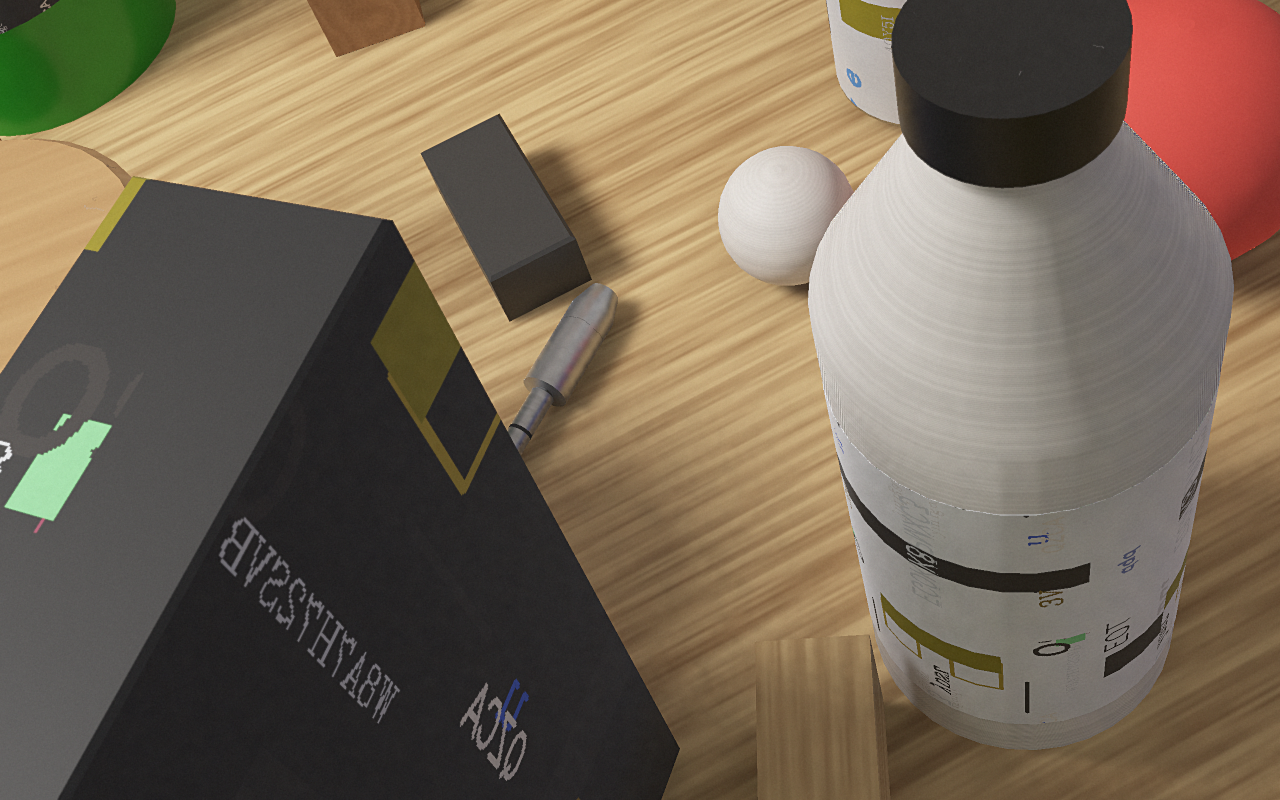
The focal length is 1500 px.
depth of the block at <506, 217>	403 mm.
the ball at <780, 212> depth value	367 mm.
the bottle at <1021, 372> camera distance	211 mm.
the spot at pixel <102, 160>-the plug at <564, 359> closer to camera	The spot at pixel <102, 160>.
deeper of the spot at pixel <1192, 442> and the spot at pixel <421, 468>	The spot at pixel <1192, 442>.
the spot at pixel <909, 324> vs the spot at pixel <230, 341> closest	The spot at pixel <230, 341>.
